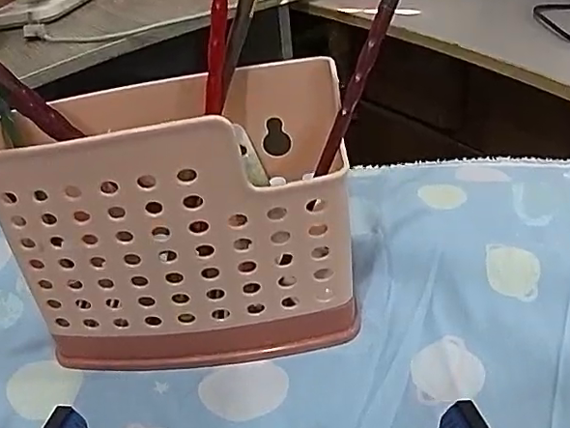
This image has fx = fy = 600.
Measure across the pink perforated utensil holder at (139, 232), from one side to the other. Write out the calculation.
True span ~ 16.1 cm
Edges: (149, 83), (191, 365)
Apparent span = sqrt((191 - 149)**2 + (365 - 83)**2) = 285 px
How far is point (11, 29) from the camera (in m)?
0.804
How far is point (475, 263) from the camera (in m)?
0.353
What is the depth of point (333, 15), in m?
0.775
